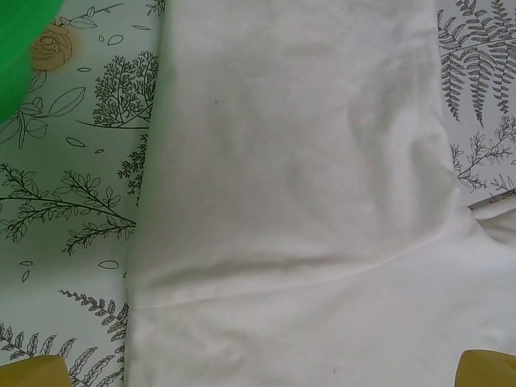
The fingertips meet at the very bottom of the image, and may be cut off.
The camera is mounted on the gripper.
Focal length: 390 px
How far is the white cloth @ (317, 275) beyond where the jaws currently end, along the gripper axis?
0.099 metres
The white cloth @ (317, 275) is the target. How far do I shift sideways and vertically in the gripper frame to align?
0.029 metres right / 0.036 metres down
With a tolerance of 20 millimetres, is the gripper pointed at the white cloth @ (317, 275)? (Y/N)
N
